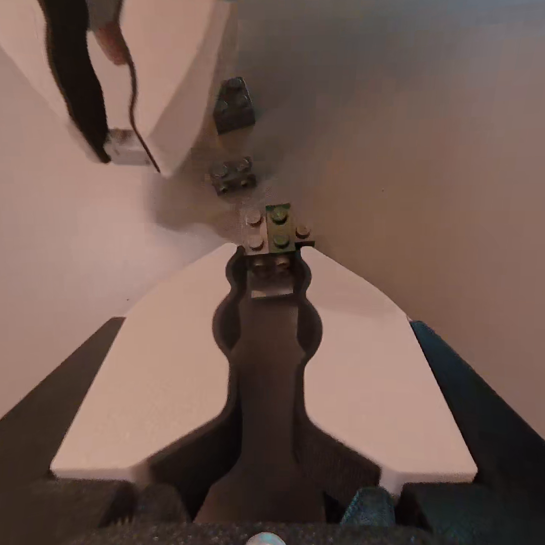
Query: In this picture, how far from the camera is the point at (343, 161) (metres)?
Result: 0.162 m.
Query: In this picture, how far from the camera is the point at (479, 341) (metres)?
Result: 0.141 m.
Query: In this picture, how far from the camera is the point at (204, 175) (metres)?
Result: 0.163 m.
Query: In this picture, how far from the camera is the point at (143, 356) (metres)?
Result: 0.083 m.
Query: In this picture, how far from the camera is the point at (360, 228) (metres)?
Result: 0.154 m.
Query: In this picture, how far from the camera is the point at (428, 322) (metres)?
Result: 0.144 m.
